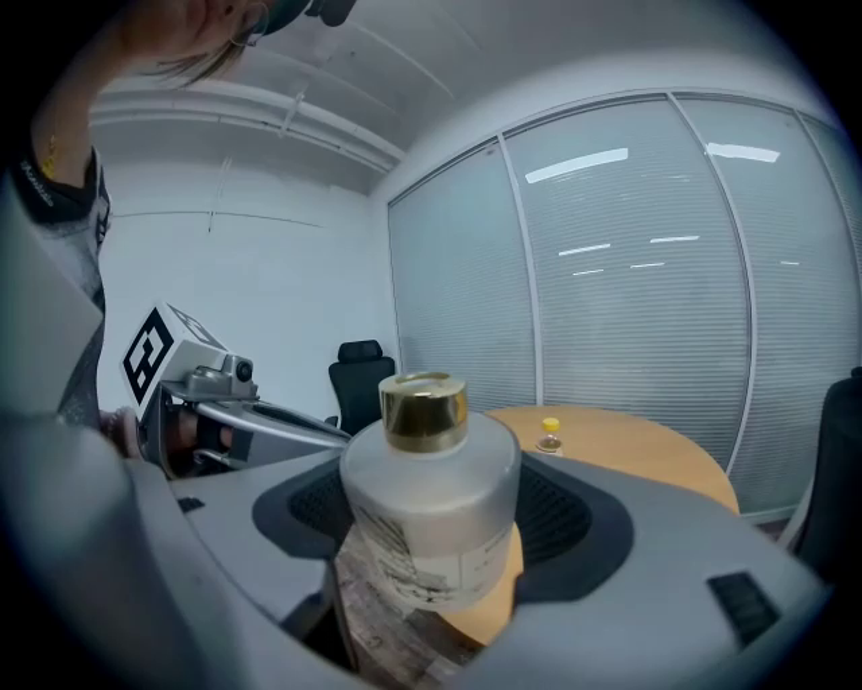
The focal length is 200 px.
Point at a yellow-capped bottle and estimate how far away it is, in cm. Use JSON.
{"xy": [548, 444], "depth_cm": 42.6}
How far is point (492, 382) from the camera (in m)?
1.180
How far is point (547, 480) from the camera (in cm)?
5.6
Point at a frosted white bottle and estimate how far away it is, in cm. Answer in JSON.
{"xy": [428, 477], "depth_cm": 5.7}
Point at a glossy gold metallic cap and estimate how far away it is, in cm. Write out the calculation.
Pixel: (423, 409)
Edge pixels: (382, 416), (467, 409)
Size in the image = sqrt((467 - 382)**2 + (416 - 409)**2) = 85 px
Real size ~ 2.8 cm
Depth = focal length * real size / size in the image = 200 * 2.8 / 85 = 6.6 cm
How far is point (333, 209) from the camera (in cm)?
147.9
